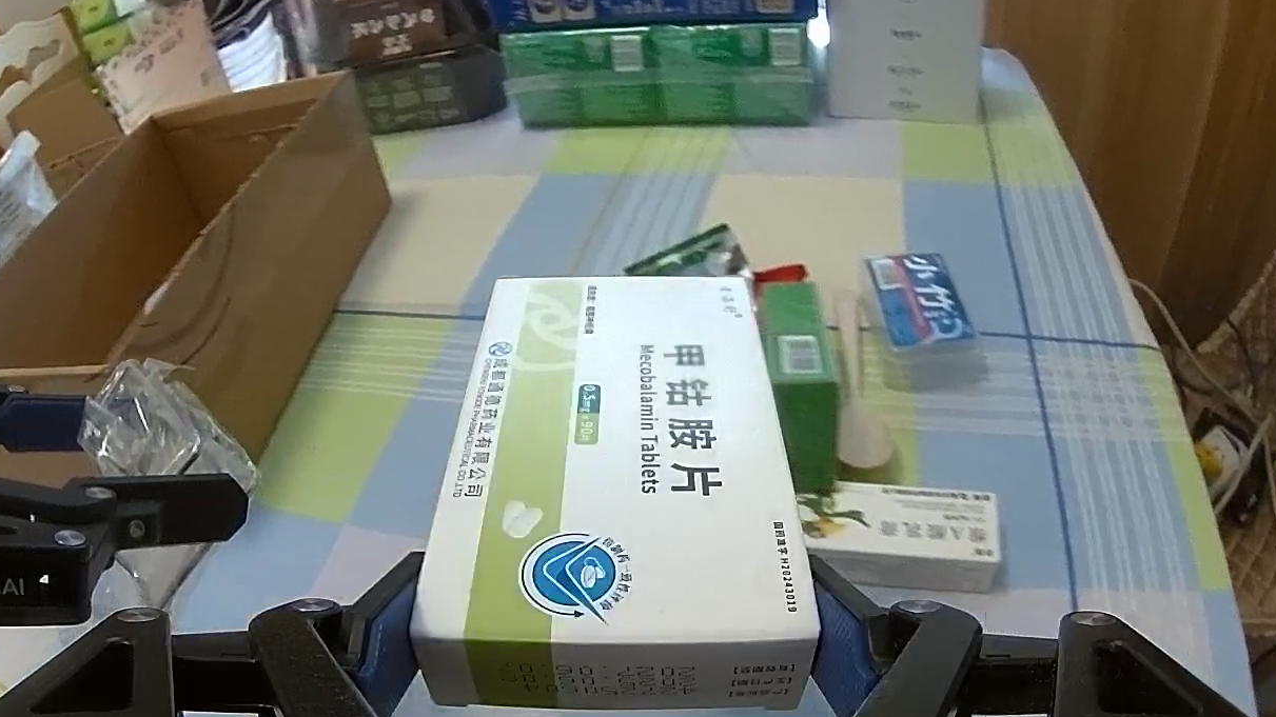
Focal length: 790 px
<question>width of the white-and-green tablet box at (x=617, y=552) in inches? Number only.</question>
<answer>2.4</answer>
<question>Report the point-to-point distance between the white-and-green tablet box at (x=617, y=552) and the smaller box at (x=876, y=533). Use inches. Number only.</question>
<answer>9.1</answer>
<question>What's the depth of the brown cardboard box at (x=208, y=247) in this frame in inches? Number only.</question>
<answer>15.3</answer>
